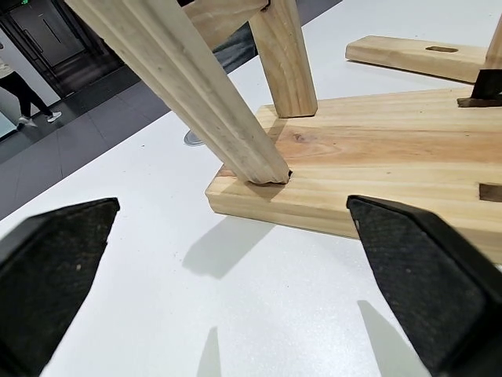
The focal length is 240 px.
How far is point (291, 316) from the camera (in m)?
0.141
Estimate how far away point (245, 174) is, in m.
0.178
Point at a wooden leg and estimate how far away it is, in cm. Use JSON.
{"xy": [276, 27], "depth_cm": 18.7}
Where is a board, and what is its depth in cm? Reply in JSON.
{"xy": [456, 62], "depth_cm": 23.1}
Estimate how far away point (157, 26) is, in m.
0.096
